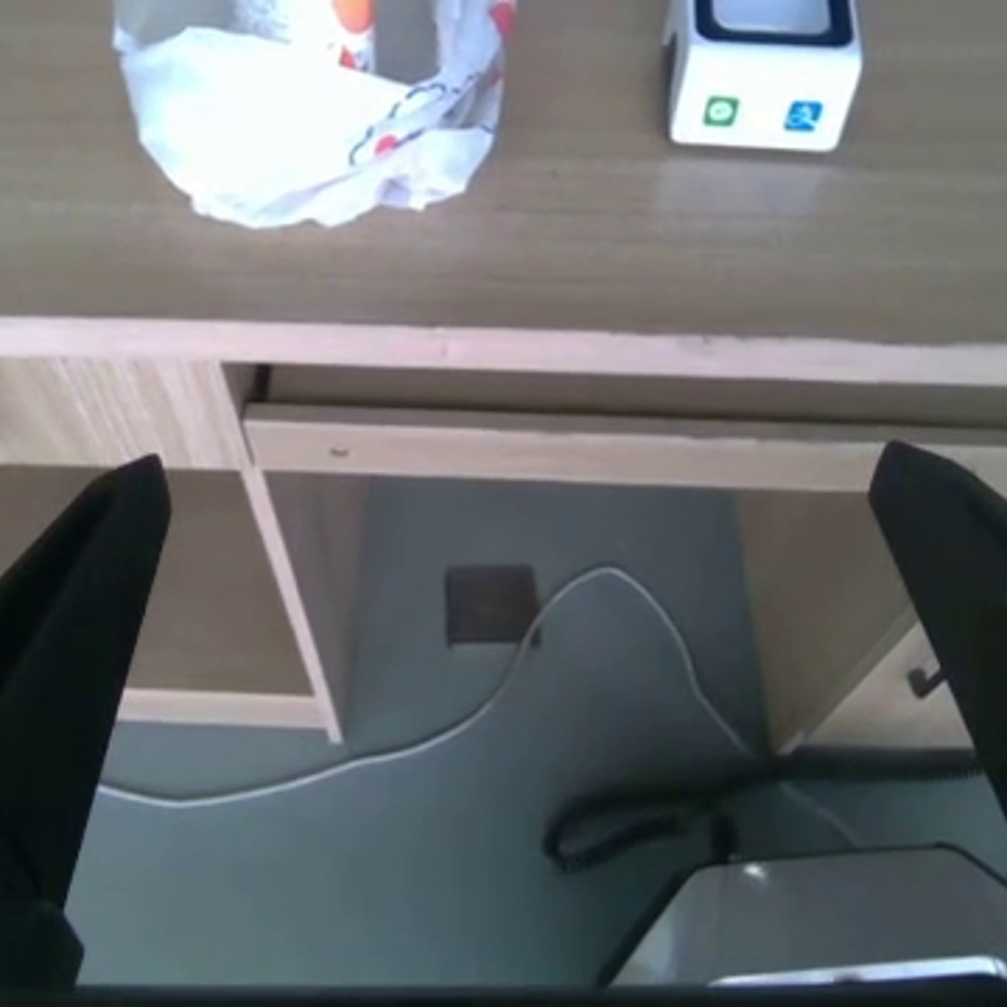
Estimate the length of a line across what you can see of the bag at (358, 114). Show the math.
Actual size ≈ 19.5 cm
Endpoints: (132, 114), (499, 114)
Size in pixels = 499 - 132 = 367 px
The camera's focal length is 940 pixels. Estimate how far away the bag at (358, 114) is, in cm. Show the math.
Depth = focal length · actual size / size in pixels = 940 · 19.5 / 367 = 49.9 cm
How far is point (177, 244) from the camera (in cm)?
50.2
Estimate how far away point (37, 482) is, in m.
0.895
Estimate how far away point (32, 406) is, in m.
0.558
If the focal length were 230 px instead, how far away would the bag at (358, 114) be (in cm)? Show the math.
Depth = focal length · actual size / size in pixels = 230 · 19.5 / 367 = 12.2 cm
